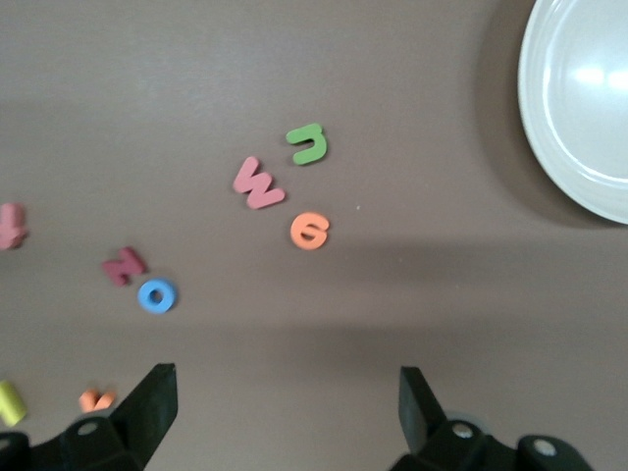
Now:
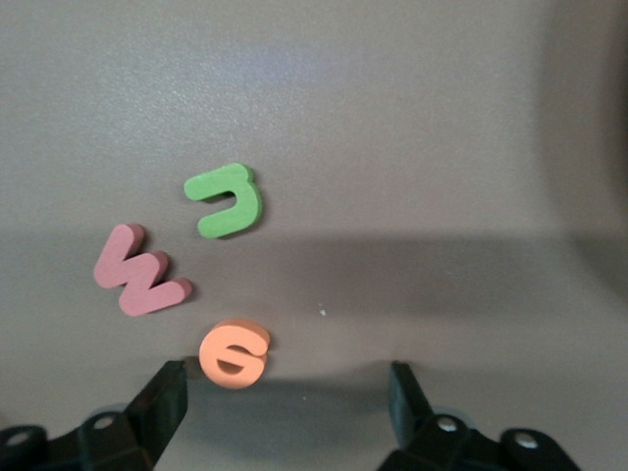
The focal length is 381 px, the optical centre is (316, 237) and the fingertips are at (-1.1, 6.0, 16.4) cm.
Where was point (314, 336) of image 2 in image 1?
[353, 221]
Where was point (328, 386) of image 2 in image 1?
[361, 248]
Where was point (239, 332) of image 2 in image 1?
[313, 217]
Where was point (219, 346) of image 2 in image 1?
[302, 225]
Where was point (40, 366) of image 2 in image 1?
[198, 240]
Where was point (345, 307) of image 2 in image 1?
[371, 205]
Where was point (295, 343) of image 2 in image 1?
[343, 226]
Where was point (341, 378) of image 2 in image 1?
[369, 244]
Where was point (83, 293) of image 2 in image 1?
[226, 196]
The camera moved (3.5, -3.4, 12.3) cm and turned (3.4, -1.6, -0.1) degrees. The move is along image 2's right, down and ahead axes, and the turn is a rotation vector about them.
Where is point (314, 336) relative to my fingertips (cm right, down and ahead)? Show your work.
Match in image 1: (353, 221)
Lens distortion: small
Without the rotation = (353, 221) rotated by (-3.4, 1.6, 0.1) degrees = (364, 244)
Disparity in y = 244 - 336 = -92 px
Pixels from centre = 244 - 237 = 7 px
Depth = (focal length * move down - pixels from centre * move ahead) / disparity = (381 * (-3.4) - 7 * 12.3) / (-92) = (-1295.4 - 86.1) / (-92) = -1381.5 / (-92) = 15.0 cm
Right of the camera = (x - centre x) * depth / focal length = (314 - 316) * 15.0 / 381 = -0.1 cm
Down from the camera = (y - centre y) * depth / focal length = (336 - 237) * 15.0 / 381 = 3.9 cm
Offset = (right, down, depth) - fingertips = (-0.1, 3.9, 15.0) - (-1.1, 6.0, 16.4) = (1.0, -2.1, -1.4) cm
Between the fingers? no
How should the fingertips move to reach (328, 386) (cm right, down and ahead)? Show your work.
Match in image 1: (361, 248)
Lens distortion: small
Without the rotation = (361, 248) rotated by (-3.4, 1.6, 0.1) degrees = (372, 271)
Disparity in y = 271 - 386 = -115 px
Pixels from centre = 271 - 237 = 34 px
Depth = (focal length * move down - pixels from centre * move ahead) / disparity = (381 * (-3.4) - 34 * 12.3) / (-115) = (-1295.4 - 418.2) / (-115) = -1713.6 / (-115) = 14.9 cm
Right of the camera = (x - centre x) * depth / focal length = (328 - 316) * 14.9 / 381 = 0.5 cm
Down from the camera = (y - centre y) * depth / focal length = (386 - 237) * 14.9 / 381 = 5.8 cm
Offset = (right, down, depth) - fingertips = (0.5, 5.8, 14.9) - (-1.1, 6.0, 16.4) = (1.6, -0.2, -1.5) cm
Between the fingers? yes
